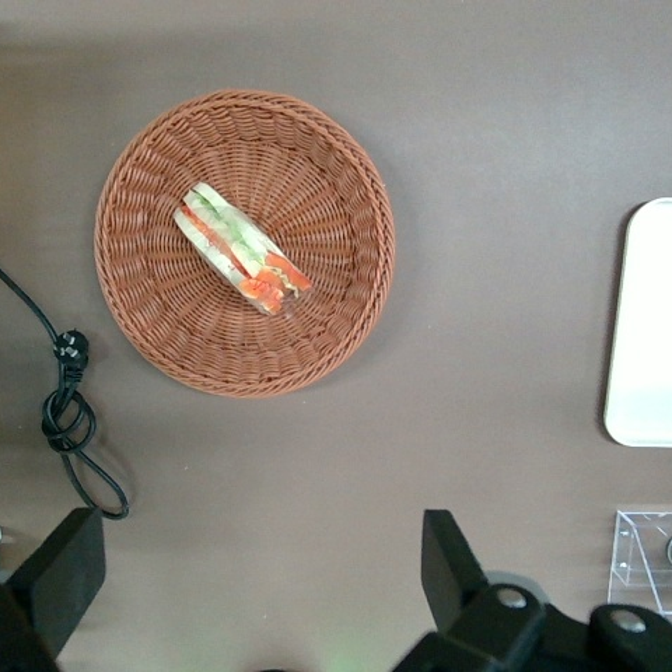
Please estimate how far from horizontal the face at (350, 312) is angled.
56 deg.
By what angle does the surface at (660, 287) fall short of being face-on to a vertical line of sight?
1 deg.
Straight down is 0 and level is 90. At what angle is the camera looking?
10 deg.
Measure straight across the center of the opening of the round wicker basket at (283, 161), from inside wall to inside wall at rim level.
27 cm.
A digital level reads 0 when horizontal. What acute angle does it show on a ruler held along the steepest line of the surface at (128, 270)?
55 deg.
